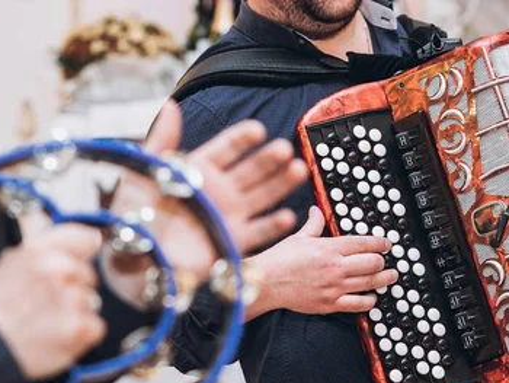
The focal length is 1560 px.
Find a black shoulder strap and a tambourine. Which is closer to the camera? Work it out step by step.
Black shoulder strap: at (306, 66), depth ≈ 201.8 cm
Tambourine: at (159, 289), depth ≈ 129.1 cm
Depths: 129.1 < 201.8
Answer: tambourine
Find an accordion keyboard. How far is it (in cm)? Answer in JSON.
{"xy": [422, 255], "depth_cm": 190.0}
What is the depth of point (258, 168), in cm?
136.6
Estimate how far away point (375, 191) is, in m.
1.89
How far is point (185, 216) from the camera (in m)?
1.31
